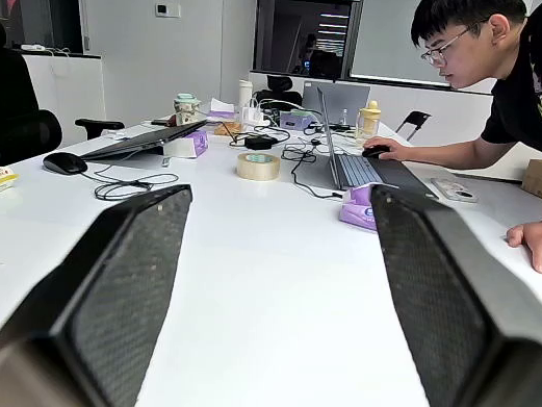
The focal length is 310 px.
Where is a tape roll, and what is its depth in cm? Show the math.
Position in the image: (254, 167)
Opposite edges: (237, 167), (279, 167)
Apparent size = 279 - 237 = 42 px
Physical size ≈ 10.3 cm
Distance from the camera = focal length · physical size / apparent size = 310 · 10.3 / 42 = 76.0 cm
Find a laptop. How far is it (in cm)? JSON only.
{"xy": [352, 170], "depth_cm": 88.8}
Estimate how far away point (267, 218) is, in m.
0.590
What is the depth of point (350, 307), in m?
0.384
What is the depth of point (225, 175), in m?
0.795
